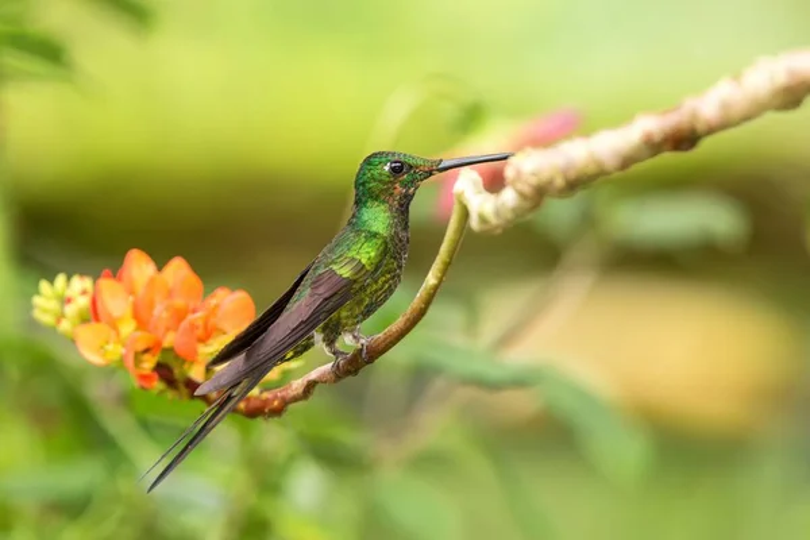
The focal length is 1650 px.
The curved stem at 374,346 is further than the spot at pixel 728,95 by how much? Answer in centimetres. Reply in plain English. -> My estimate is 10.4 cm.
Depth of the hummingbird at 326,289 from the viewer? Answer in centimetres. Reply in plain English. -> It's 44.3 cm away.
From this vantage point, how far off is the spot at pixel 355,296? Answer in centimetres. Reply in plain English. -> Approximately 44.7 cm.
